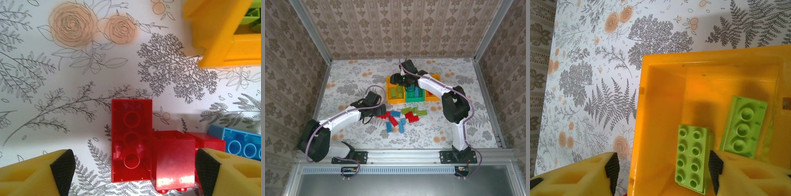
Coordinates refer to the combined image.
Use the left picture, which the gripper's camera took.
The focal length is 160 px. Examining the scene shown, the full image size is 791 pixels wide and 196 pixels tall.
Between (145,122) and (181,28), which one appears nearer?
(145,122)

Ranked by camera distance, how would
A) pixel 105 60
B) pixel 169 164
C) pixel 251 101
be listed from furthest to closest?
pixel 251 101 → pixel 105 60 → pixel 169 164

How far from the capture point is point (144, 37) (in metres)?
0.15

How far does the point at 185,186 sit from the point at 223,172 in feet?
0.21

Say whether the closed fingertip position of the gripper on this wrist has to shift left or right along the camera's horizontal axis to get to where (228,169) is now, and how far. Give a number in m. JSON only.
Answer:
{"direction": "right", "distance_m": 0.039}

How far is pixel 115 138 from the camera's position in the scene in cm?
12.2

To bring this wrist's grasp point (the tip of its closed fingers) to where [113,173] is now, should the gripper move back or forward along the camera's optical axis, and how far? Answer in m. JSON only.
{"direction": "forward", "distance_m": 0.027}

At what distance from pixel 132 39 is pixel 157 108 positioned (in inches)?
2.68

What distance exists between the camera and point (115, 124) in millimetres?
122

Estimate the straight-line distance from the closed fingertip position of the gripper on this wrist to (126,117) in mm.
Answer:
37

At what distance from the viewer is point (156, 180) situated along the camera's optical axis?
11.6cm

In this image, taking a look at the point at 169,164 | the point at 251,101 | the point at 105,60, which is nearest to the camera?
the point at 169,164

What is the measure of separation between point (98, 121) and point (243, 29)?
169 millimetres

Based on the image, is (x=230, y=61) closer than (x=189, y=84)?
Yes

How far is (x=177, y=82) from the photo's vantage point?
0.15 meters

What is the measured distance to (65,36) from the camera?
0.447 ft

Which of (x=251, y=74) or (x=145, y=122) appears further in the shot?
(x=251, y=74)

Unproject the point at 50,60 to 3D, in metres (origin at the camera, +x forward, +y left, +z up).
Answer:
(0.134, 0.069, 0.032)

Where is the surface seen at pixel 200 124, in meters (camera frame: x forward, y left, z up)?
(0.157, -0.068, -0.025)

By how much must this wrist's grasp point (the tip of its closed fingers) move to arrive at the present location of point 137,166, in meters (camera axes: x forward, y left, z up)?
(0.032, -0.003, -0.019)

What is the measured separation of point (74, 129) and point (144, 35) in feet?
0.35

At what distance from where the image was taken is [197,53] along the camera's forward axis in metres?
0.16

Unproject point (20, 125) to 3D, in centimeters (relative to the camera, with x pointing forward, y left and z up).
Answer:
(13.0, 9.2, -2.3)

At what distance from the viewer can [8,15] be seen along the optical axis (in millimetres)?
129

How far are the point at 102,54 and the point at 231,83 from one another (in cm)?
13.2

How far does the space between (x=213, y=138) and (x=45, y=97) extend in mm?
145

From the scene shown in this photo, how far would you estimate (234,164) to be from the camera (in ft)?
0.23
